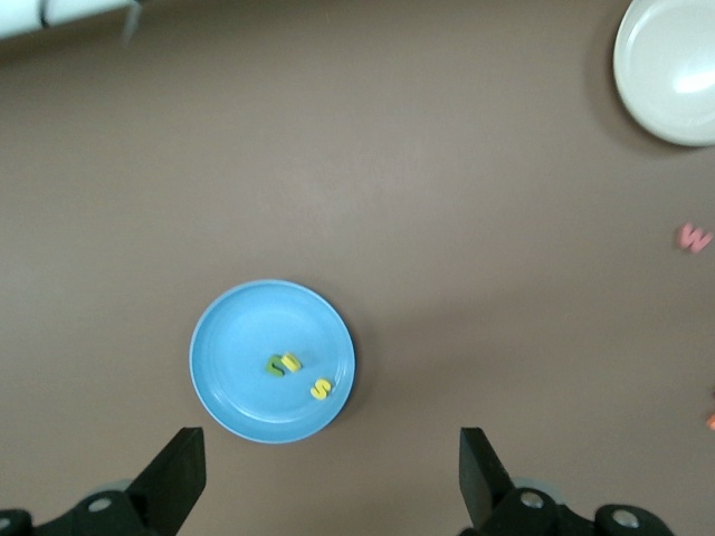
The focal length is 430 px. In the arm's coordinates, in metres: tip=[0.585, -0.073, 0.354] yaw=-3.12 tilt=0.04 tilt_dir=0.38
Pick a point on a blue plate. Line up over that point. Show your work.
Blue plate: at (261, 318)
Spot straight below the gripper: (365, 292)
Gap right in the image ≈ -0.127 m
Gap up in the image ≈ -0.029 m
Image right, in the arm's axes = (cos(yaw), sin(yaw)) = (cos(-3.12), sin(-3.12)) = (-1.000, -0.022)
Image up, in the arm's axes = (-sin(yaw), cos(yaw)) = (0.022, -1.000)
Move = gap right × image right + gap up × image up = -0.127 × (-1.000, -0.022) + (-0.029) × (0.022, -1.000) = (0.126, 0.032) m
Target = tip + move = (0.585, -0.073) + (0.126, 0.032) = (0.711, -0.041) m
Length of the move = √(0.126² + 0.032²) = 0.130 m
Already lined up (within 0.02 m)? 0.130 ≥ 0.02, so no
